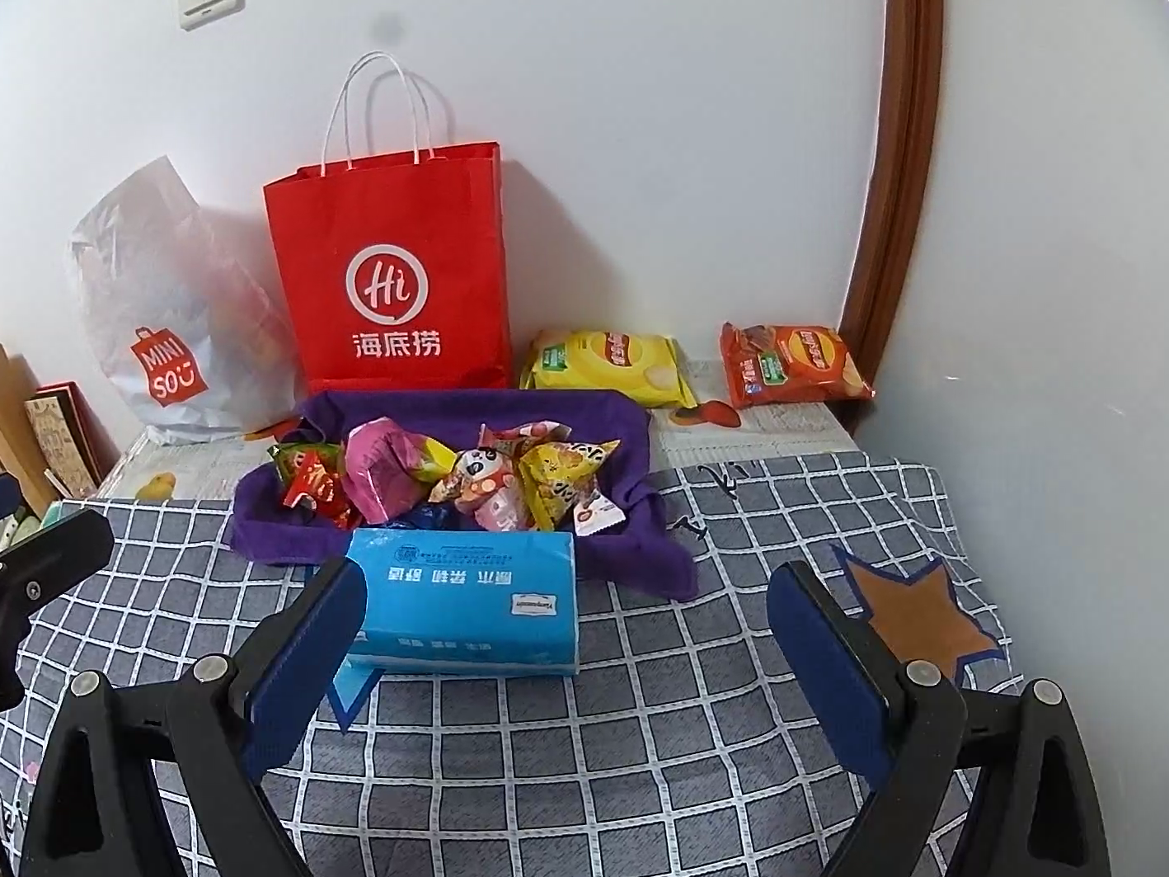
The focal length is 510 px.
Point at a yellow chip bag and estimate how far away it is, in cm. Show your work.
Location: (637, 368)
Edge pixels: (528, 361), (680, 374)
Apparent size = sqrt((680 - 528)**2 + (374 - 361)**2) = 153 px
Real size ~ 17.1 cm
Distance = focal length * real size / apparent size = 510 * 17.1 / 153 = 57.0 cm
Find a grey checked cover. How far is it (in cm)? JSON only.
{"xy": [673, 785], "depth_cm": 23.3}
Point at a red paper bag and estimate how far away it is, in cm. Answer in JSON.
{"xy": [390, 245], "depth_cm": 42.9}
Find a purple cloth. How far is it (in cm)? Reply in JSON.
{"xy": [637, 554], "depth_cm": 35.2}
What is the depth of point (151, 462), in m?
0.454
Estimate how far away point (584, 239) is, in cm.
55.1
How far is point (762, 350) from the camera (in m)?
0.578
